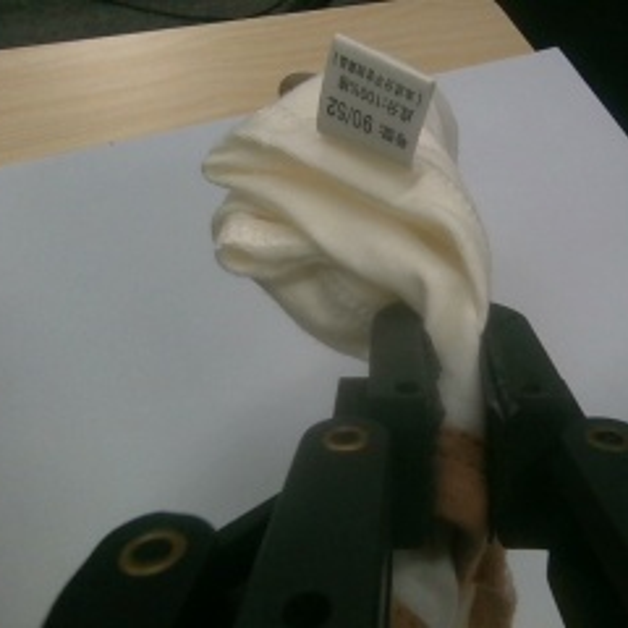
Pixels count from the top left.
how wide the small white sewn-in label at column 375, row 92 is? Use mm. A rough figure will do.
approx. 18 millimeters
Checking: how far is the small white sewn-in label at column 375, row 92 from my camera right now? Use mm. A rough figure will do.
approx. 95 millimeters
